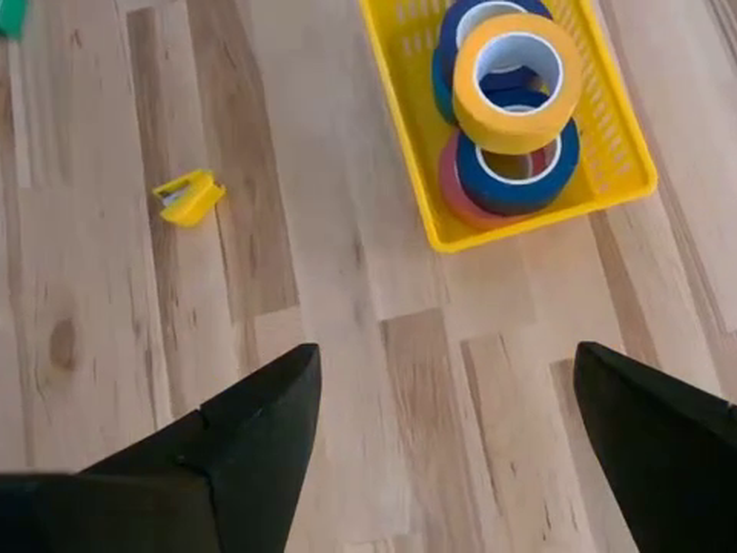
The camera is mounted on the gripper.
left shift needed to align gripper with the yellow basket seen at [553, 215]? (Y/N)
N
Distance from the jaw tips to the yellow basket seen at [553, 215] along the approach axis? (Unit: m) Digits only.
0.135
